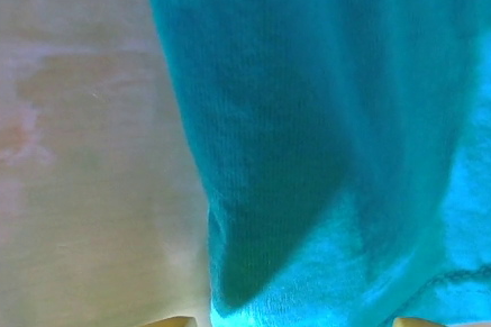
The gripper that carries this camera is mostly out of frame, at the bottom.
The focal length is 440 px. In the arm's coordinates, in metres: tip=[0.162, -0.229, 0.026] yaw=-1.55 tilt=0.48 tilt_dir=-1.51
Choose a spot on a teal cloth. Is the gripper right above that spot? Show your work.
Teal cloth: pixel (412, 87)
Going straight down, the gripper lands at: (292, 309)
Offset right in the image ≈ 0.032 m
Offset up in the image ≈ 0.043 m
Image right, in the arm's axes = (cos(yaw), sin(yaw)) = (cos(-1.55), sin(-1.55)) = (0.021, -1.000)
Image up, in the arm's axes = (-sin(yaw), cos(yaw)) = (1.000, 0.021)
Move = offset right * image right + offset up * image up = 0.032 * (0.021, -1.000) + 0.043 * (1.000, 0.021) = (0.044, -0.031) m
New position = tip + move = (0.162, -0.229) + (0.044, -0.031) = (0.206, -0.260) m
Distance to move = sqrt(0.044^2 + (-0.031)^2) = 0.054 m
Lined up (within 0.02 m)? 0.054 >= 0.02, so no
